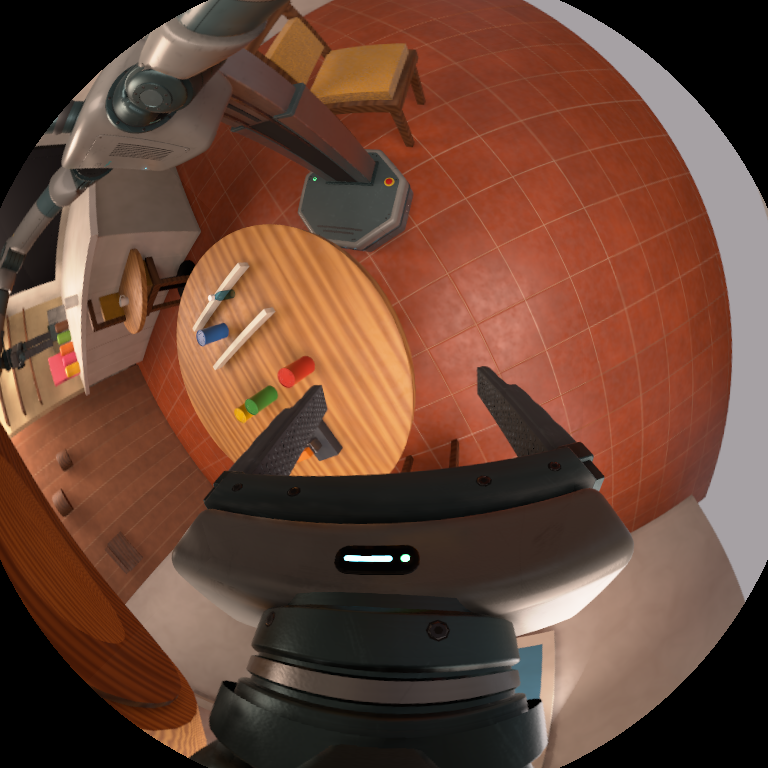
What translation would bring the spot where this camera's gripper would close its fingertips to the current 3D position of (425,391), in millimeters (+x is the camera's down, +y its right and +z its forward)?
(42, 245, 1359)

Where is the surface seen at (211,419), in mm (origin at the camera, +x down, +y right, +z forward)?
(182, -884, 1089)

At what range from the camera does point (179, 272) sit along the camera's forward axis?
1.707 metres

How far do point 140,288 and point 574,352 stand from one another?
2.873 meters

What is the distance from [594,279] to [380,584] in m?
1.668

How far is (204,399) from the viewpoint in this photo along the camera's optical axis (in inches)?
41.19

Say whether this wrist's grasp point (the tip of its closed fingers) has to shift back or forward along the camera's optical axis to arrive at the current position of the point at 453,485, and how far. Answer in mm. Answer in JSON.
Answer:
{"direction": "back", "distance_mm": 141}

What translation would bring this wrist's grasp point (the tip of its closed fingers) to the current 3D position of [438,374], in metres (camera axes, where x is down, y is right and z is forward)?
(-0.061, 0.314, 1.294)

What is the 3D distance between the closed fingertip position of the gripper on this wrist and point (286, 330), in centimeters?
67.2

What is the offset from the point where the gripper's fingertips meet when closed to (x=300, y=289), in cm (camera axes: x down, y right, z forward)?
(-28.8, -26.4, 49.3)

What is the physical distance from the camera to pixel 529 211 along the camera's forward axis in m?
0.990

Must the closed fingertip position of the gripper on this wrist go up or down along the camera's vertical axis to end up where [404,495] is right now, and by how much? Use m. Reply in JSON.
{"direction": "down", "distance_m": 0.027}

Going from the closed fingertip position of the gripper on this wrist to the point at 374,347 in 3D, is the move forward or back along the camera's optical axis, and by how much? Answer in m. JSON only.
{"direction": "forward", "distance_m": 0.504}

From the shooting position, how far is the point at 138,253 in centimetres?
104.4

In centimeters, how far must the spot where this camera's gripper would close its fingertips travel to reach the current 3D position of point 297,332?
64.3

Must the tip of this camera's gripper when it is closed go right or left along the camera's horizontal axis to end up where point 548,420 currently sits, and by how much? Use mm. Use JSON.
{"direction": "right", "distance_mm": 67}

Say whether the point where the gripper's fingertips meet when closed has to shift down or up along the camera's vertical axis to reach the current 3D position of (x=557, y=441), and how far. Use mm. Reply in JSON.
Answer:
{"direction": "down", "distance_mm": 20}

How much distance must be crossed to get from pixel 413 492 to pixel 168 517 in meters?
4.076

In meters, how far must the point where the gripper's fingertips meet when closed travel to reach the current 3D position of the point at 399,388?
0.534

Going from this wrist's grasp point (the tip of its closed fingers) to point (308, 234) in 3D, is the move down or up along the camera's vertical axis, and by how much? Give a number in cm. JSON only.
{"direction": "up", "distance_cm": 43.8}
